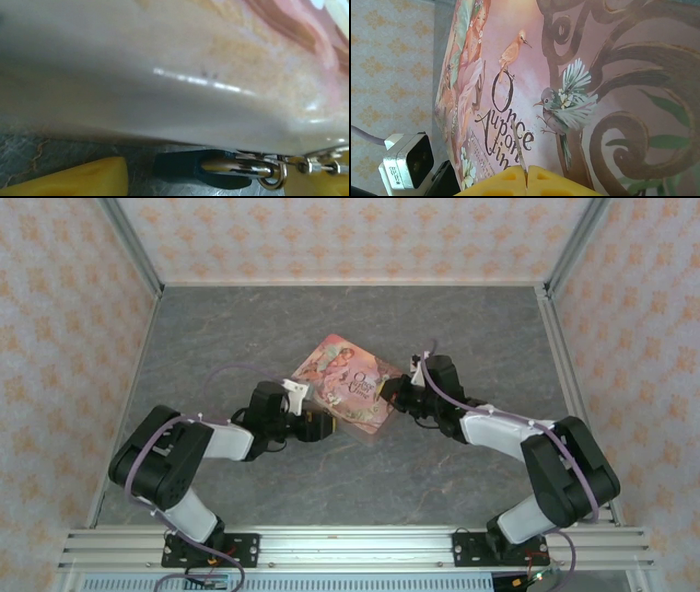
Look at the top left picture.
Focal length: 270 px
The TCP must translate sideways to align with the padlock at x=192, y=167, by 0.4 centimeters left.
